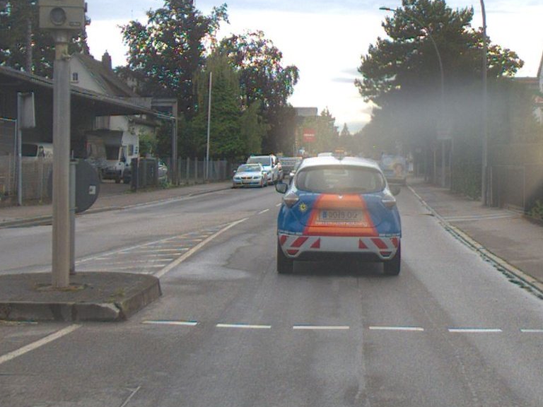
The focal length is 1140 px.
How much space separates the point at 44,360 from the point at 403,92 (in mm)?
66320

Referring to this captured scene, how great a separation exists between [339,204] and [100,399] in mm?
7774

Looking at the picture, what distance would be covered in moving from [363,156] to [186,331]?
511 centimetres

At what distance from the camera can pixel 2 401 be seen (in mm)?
7232

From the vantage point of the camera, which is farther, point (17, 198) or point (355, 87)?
point (355, 87)

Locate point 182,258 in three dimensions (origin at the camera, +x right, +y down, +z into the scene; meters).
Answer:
(-1.41, 0.83, 18.43)

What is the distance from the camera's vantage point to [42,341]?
980 cm

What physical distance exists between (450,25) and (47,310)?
67403 millimetres

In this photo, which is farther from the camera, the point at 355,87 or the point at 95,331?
the point at 355,87

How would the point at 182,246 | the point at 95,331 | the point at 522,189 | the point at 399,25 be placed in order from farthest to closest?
the point at 399,25 → the point at 522,189 → the point at 182,246 → the point at 95,331

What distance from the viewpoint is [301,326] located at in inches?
432

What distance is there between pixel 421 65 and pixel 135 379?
2751 inches

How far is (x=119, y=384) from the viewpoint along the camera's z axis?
788 centimetres

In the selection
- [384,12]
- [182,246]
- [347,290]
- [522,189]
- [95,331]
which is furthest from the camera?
[384,12]

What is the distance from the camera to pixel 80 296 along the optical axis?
11552 mm

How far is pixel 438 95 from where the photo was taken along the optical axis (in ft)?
247

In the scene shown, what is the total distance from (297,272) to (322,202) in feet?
3.71

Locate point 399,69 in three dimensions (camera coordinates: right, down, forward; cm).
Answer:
(861, -857, 7591)

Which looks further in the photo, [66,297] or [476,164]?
[476,164]

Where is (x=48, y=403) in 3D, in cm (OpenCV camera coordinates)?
(-139, 118, 729)

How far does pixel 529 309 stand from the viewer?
12.5m

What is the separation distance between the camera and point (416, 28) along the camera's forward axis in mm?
74635

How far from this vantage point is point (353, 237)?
1467 cm
